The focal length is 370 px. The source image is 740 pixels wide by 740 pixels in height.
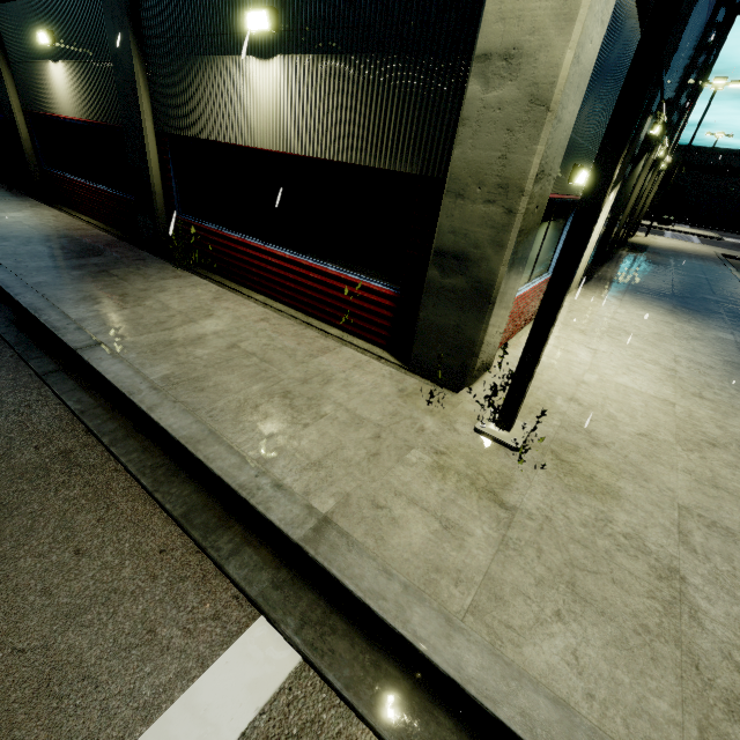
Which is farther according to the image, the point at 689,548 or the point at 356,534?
the point at 689,548

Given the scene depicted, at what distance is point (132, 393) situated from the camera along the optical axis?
4.05m

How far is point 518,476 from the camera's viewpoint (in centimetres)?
374

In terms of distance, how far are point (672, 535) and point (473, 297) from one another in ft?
10.1

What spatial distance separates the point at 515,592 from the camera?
2691 millimetres

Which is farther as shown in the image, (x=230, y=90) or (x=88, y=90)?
(x=88, y=90)

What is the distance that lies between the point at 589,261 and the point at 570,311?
3063mm

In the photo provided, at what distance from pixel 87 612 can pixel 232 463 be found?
1.35m

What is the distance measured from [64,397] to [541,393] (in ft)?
19.7

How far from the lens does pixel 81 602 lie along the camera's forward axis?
2508 mm

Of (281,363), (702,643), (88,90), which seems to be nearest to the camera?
(702,643)

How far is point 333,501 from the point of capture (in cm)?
318

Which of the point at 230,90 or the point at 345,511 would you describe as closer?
the point at 345,511

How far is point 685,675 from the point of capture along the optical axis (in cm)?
236

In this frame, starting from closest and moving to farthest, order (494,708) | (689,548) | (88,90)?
(494,708) < (689,548) < (88,90)

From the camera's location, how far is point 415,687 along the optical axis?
2287 mm

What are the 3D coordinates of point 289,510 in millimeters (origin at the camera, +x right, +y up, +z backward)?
(-655, -1145, -3016)

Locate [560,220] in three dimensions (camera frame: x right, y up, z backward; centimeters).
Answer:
(369, 291, -718)

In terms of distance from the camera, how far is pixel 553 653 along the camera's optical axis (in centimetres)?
237

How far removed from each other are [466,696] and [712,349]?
920 cm

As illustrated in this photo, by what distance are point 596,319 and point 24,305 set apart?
10900mm

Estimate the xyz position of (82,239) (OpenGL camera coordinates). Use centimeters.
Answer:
(-684, 310, -881)

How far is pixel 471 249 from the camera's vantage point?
4469 mm
